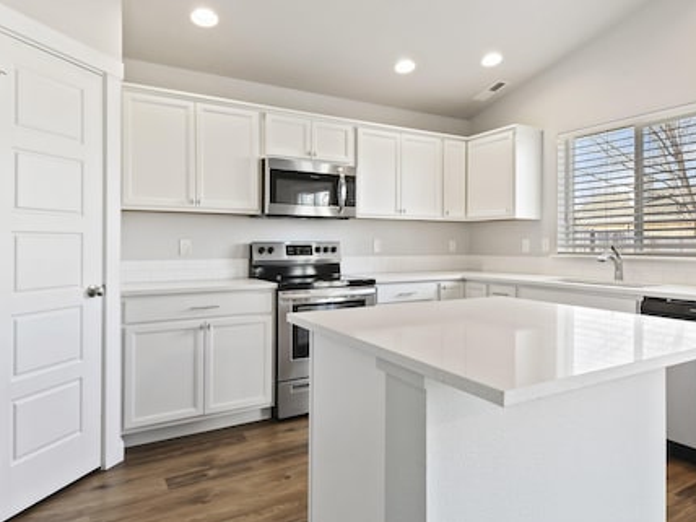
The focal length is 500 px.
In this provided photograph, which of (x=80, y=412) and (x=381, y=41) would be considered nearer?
(x=80, y=412)

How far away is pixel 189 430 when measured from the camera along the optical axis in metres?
3.22

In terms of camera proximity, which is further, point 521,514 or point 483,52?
point 483,52

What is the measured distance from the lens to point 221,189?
354 centimetres

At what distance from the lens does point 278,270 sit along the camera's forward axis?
3.92m

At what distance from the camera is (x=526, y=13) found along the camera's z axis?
3.41 metres

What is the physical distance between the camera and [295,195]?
12.4 ft

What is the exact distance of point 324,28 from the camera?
3.40 metres

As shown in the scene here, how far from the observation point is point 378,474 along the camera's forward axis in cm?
150

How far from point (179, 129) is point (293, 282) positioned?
1.26 m

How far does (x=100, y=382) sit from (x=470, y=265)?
346 cm

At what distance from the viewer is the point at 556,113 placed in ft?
13.5

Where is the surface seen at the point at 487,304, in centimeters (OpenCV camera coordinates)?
(59, 18, 211)

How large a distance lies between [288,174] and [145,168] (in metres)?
0.97

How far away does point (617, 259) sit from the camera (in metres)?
3.52

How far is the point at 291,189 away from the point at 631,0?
2735 millimetres

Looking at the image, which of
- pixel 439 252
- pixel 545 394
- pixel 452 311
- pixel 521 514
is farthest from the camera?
pixel 439 252

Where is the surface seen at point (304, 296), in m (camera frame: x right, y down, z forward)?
(-0.29, 0.24, 3.44)

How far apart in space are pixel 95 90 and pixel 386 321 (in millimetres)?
2020

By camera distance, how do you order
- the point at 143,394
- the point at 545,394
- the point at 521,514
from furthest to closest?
the point at 143,394, the point at 521,514, the point at 545,394

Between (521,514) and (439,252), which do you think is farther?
(439,252)

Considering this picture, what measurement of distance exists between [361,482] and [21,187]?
191 cm

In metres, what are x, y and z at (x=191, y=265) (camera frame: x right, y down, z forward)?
(-1.13, 0.03, 3.71)
